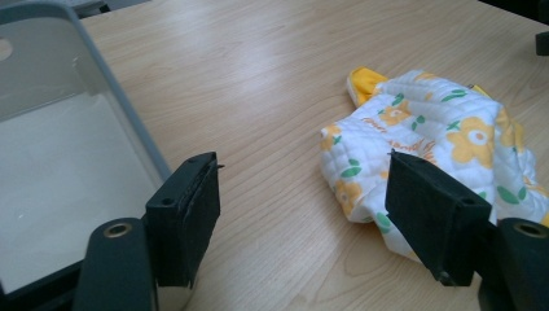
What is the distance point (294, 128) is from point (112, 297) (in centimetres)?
23.0

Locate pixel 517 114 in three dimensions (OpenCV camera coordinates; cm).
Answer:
(24.6, -4.2, 28.3)

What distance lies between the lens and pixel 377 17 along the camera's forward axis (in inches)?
16.24

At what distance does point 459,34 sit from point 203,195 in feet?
1.464

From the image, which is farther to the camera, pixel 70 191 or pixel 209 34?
pixel 209 34

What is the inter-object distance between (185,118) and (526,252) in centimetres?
26.3

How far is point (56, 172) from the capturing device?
0.229 m

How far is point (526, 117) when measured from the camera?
0.281 meters

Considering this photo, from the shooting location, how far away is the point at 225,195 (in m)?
0.221

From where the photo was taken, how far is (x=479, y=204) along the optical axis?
67 mm

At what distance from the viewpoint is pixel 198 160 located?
0.094 meters

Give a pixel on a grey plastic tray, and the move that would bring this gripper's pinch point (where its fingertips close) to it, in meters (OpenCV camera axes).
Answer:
(123, 110), offset (-0.097, -0.033, 0.048)

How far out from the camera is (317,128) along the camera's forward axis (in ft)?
0.877

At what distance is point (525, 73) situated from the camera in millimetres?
330

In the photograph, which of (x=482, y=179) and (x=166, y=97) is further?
(x=166, y=97)

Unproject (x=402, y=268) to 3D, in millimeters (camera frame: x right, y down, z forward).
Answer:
(85, 76, 187)

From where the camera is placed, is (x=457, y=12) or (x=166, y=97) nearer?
(x=166, y=97)

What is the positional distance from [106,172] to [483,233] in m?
0.249
